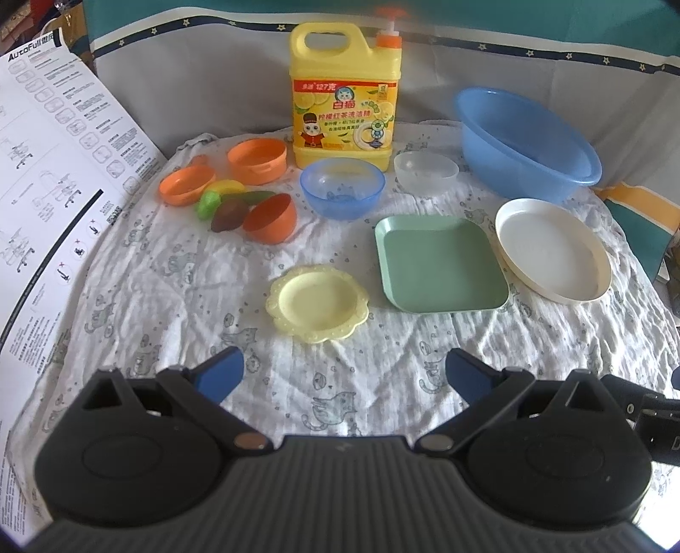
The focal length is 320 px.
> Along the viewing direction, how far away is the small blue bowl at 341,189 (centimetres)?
About 43.1 cm.
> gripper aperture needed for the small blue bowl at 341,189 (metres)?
Approximately 0.099 m.
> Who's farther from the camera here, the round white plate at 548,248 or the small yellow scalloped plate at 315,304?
The round white plate lies farther out.
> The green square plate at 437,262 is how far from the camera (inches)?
It's roughly 13.7 in from the lens.
